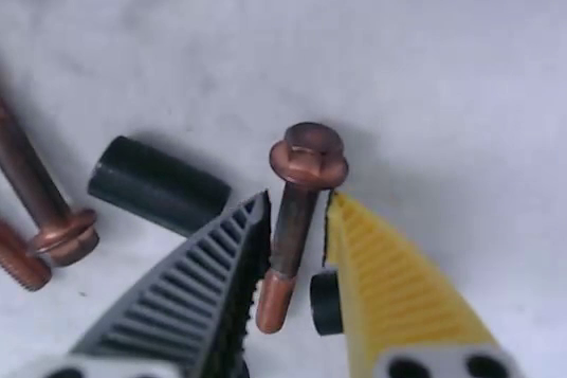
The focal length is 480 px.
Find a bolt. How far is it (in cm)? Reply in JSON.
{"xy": [289, 238], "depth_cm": 13.6}
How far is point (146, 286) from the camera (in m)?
0.094
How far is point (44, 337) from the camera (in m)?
0.191
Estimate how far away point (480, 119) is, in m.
0.127
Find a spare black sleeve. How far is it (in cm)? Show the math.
Location: (158, 184)
Opposite edges: (145, 218), (173, 156)
Span in pixels = √((173 - 145)² + (218 - 156)²) = 68 px
Actual span ≈ 1.9 cm
Distance from the camera = focal length × actual span / span in pixels = 480 × 1.9 / 68 = 13.4 cm
